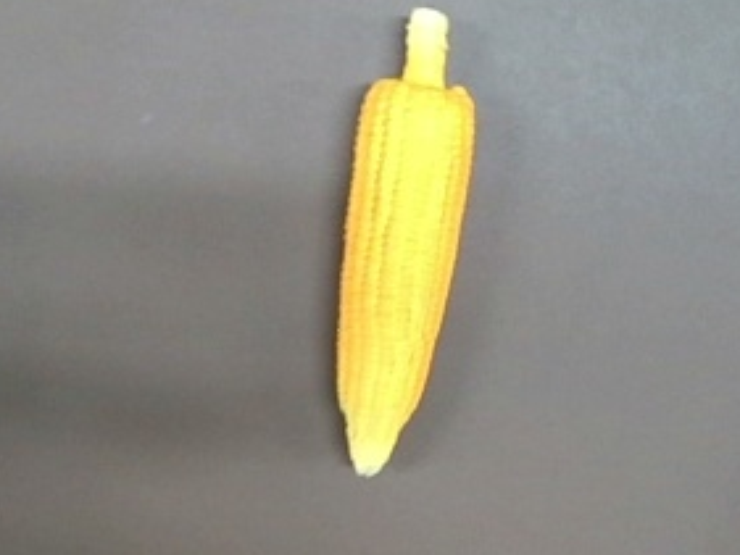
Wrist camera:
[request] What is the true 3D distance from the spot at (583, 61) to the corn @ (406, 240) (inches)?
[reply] about 4.6 inches
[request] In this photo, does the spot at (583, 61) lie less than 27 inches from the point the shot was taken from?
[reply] yes
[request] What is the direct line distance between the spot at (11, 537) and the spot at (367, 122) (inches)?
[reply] about 10.9 inches
